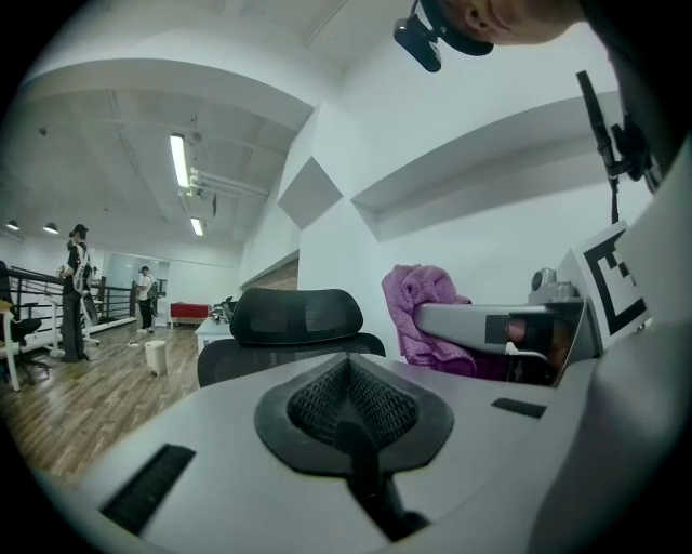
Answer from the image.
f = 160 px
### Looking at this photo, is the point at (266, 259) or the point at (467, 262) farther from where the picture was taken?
Of the two, the point at (266, 259) and the point at (467, 262), the farther is the point at (266, 259).

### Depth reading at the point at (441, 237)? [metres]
The camera sees the point at (441, 237) at a depth of 0.489 meters.

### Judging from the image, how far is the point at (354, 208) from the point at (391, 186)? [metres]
In the real scene, the point at (354, 208) and the point at (391, 186) are separated by 0.169 meters, point to point.

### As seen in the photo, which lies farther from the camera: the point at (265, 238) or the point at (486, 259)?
Of the point at (265, 238) and the point at (486, 259), the camera is farther from the point at (265, 238).

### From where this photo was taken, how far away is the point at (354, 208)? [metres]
Seen from the camera, the point at (354, 208) lies at a depth of 0.626 meters.

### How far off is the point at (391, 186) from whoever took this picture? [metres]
The point at (391, 186) has a depth from the camera of 0.531 meters.

